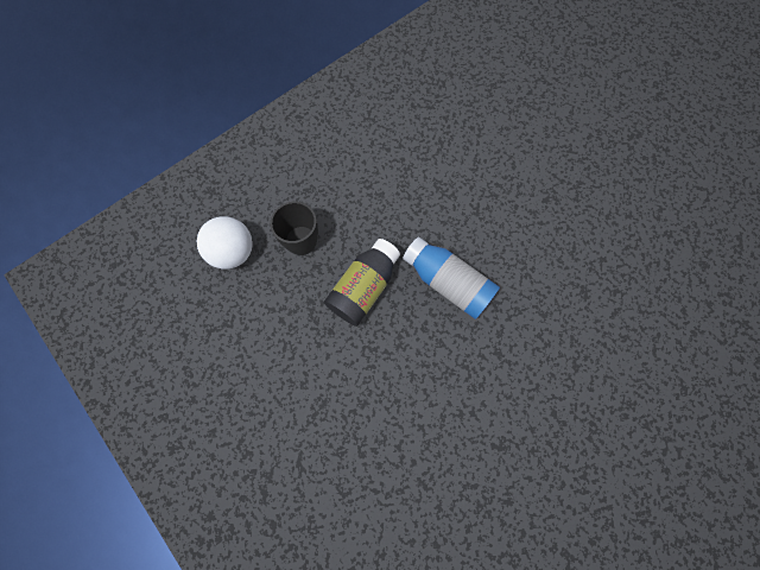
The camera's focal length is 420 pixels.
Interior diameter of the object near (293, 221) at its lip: 44 mm
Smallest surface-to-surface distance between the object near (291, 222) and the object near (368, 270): 48 mm
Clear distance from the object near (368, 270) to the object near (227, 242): 99 mm
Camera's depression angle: 72°
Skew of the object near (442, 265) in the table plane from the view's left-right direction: 39°
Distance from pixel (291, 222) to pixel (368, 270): 115 mm
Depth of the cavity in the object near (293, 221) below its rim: 46 mm
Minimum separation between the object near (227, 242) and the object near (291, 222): 27 mm
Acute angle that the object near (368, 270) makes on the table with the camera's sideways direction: 56°
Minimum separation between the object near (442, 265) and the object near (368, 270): 4 mm
